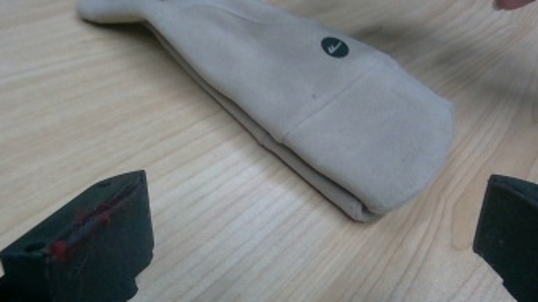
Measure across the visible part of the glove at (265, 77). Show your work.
Physical span ≈ 6.4 cm
Endpoints: (236, 118), (308, 20)
Span in pixels = √((308 - 236)² + (118 - 20)²) = 122 px
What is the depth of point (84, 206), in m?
0.068
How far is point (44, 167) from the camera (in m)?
0.142
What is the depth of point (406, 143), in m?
0.156
